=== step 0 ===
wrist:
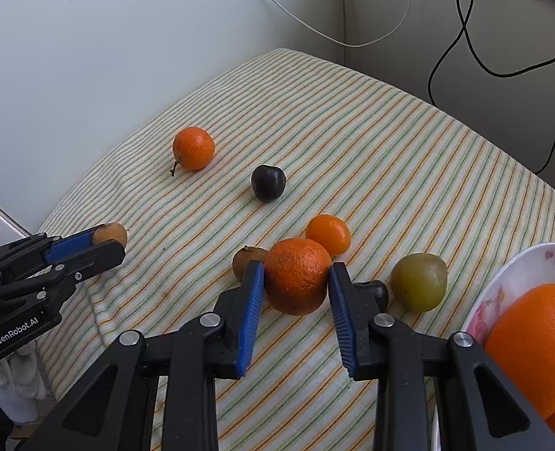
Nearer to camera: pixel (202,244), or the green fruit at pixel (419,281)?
The green fruit at pixel (419,281) is the nearer one.
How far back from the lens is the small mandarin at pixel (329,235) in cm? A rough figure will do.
I'd say 15cm.
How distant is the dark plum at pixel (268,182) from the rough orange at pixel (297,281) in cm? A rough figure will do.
About 9cm.
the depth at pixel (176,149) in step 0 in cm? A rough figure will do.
About 21cm.
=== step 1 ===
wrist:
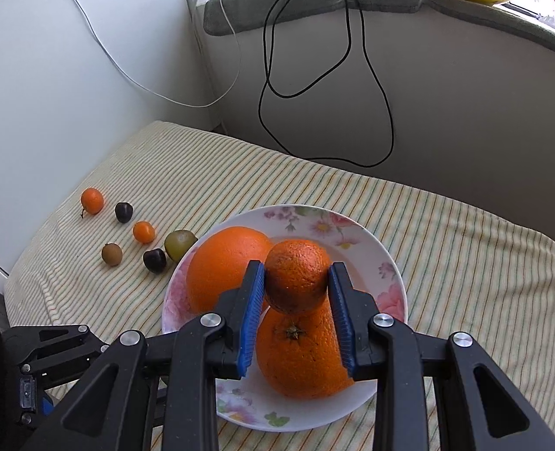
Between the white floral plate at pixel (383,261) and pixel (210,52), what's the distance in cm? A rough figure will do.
Roughly 55cm.
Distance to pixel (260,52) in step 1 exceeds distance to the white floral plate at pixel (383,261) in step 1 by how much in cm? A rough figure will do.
Estimated 23cm.
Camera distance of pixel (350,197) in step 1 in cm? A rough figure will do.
It's about 27cm away.
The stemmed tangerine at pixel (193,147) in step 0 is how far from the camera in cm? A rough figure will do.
The depth is 20cm.
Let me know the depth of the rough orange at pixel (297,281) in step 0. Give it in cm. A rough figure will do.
It's roughly 12cm from the lens.
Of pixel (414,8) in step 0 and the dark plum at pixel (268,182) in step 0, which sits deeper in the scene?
Farther: pixel (414,8) in step 0
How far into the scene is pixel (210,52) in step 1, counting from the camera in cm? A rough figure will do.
The camera is 48cm from pixel (210,52) in step 1.
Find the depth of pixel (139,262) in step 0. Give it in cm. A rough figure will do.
Depth: 18cm.
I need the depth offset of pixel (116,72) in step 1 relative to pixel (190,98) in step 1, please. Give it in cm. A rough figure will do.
Just about -17cm.
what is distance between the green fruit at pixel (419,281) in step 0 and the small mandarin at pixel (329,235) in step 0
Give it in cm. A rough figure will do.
Around 6cm.
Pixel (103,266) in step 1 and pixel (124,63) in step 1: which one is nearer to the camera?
Pixel (103,266) in step 1 is nearer the lens.
